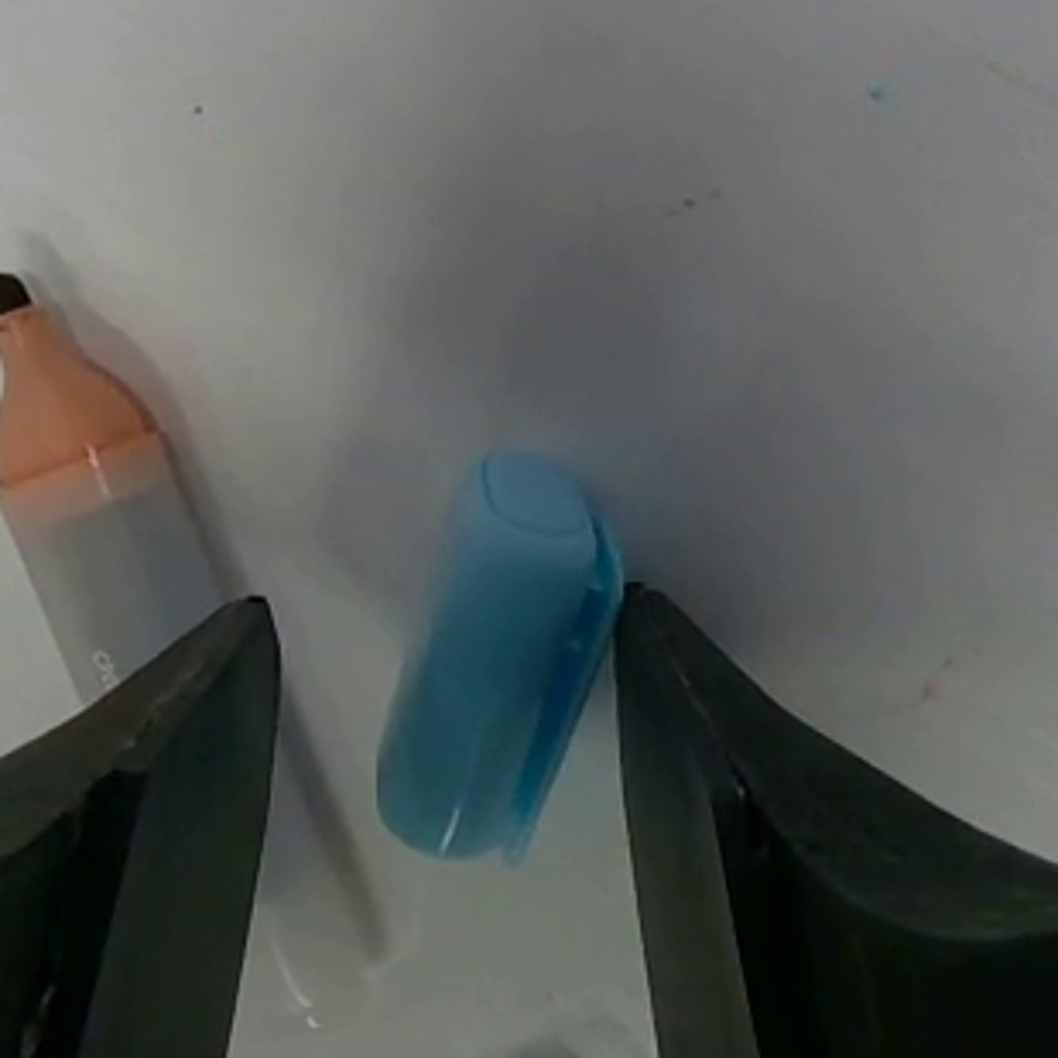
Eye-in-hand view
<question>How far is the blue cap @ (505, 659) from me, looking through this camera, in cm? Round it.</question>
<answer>14cm</answer>
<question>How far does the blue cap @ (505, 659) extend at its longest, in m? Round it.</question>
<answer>0.04m</answer>
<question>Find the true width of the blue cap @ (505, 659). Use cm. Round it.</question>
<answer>2cm</answer>
